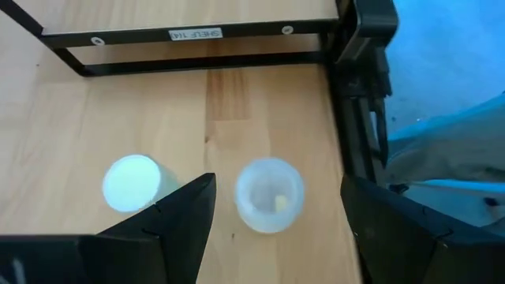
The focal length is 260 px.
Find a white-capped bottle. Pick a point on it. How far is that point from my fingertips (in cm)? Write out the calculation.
Where the fingertips would meet: pixel (278, 189), depth: about 11.0 cm
White-capped bottle: pixel (132, 183), depth: about 11.3 cm
Forward = object depth - fingertip depth = 11.3 - 11.0 = 0.3 cm
Right of the fingertips: about -6.4 cm
Down from the fingertips: about -0.2 cm
Total distance = sqrt(forward^2 + right^2 + down^2) = sqrt(0.3^2 + (-6.4)^2 + (-0.2)^2) = 6.4 cm
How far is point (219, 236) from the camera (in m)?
0.163
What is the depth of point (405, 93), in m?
1.067
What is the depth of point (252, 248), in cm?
16.1
